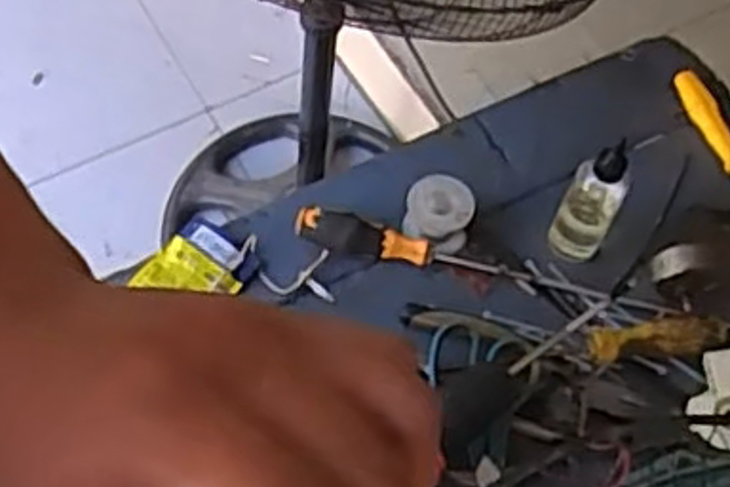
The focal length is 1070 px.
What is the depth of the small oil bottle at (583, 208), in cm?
80.6
